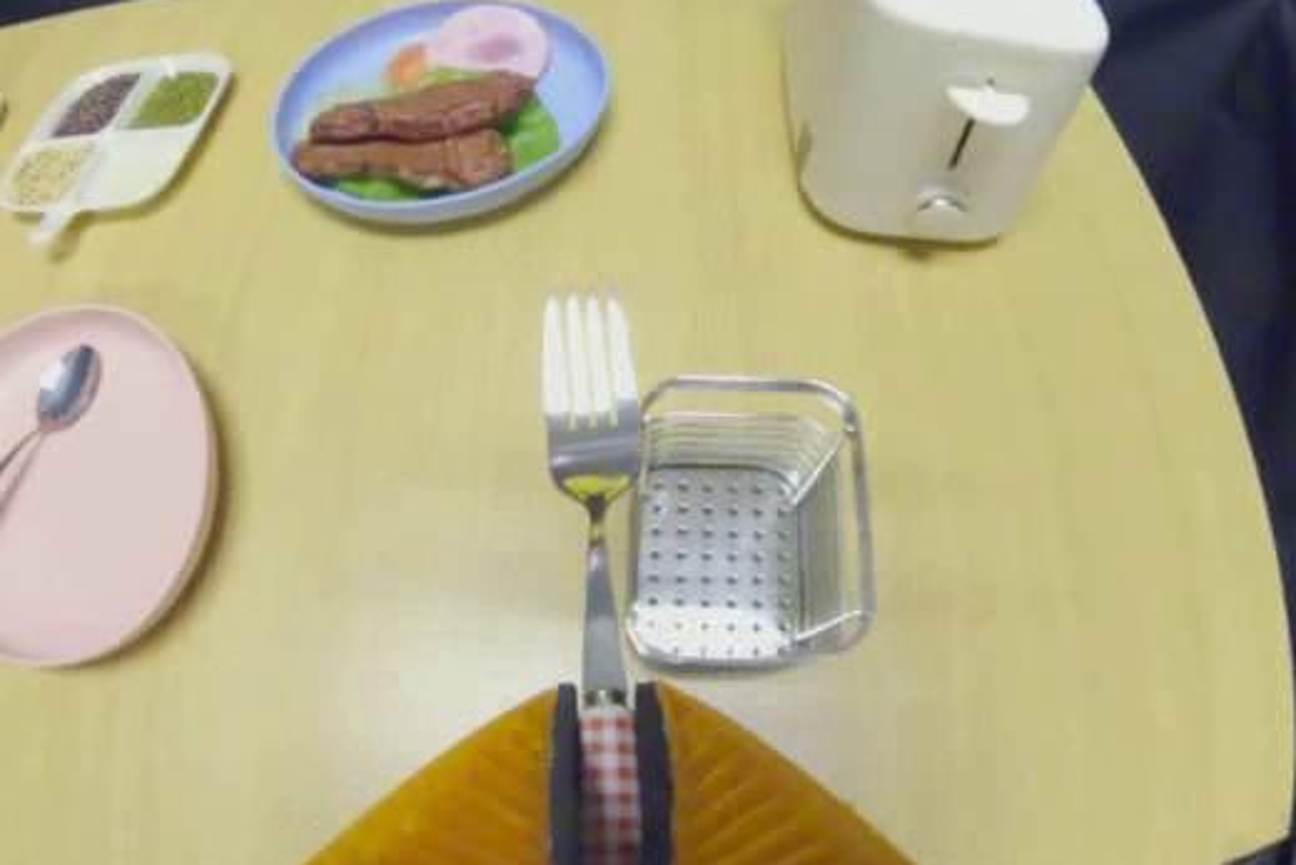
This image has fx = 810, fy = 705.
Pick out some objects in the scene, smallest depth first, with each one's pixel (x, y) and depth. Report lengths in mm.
metal wire basket: [751, 547], 316 mm
brown meat: [479, 158], 411 mm
brown meat: [442, 110], 422 mm
white compartment tray: [125, 165], 439 mm

